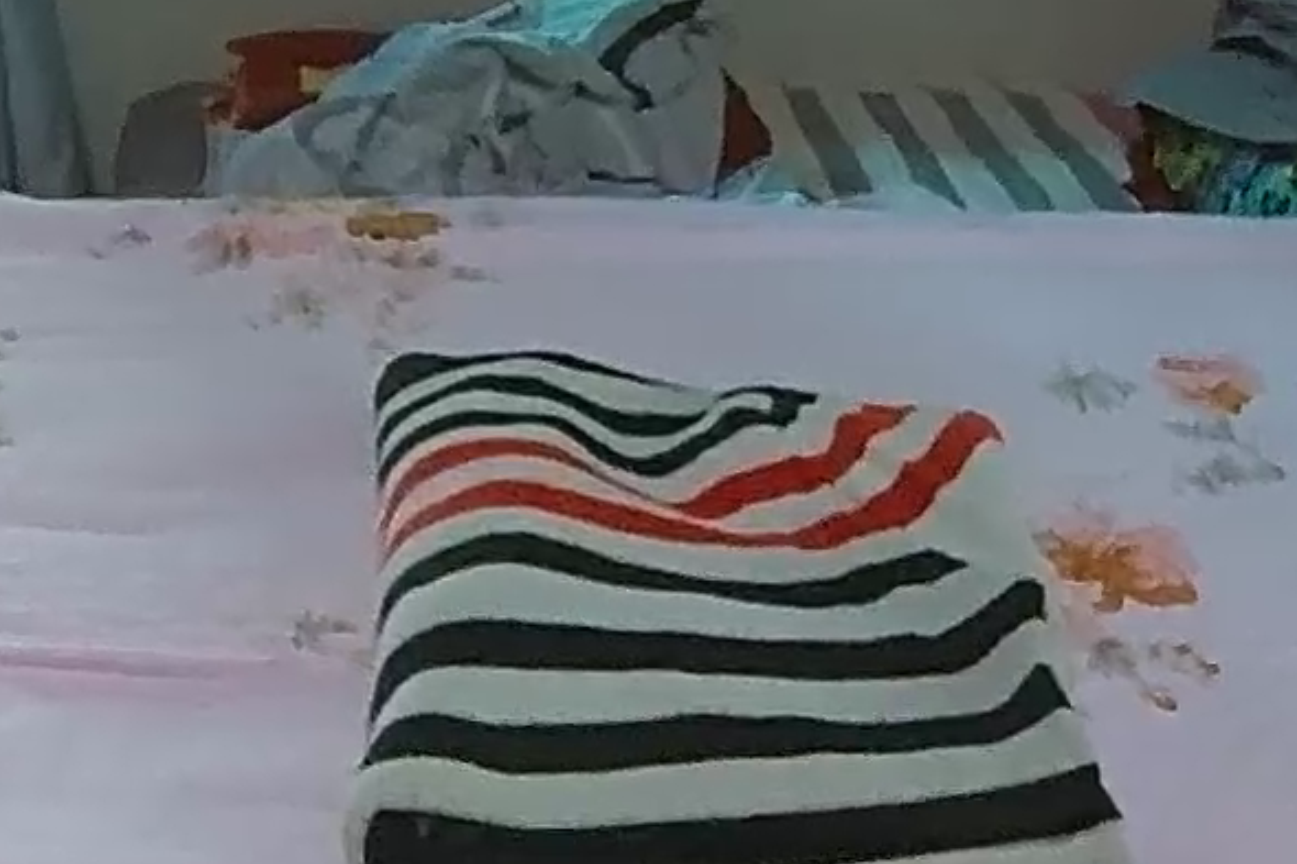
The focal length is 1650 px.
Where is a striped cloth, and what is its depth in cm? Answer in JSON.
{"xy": [695, 649], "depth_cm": 48.1}
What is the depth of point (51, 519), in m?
0.60
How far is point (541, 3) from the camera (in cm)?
185.5
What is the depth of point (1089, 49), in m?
2.25
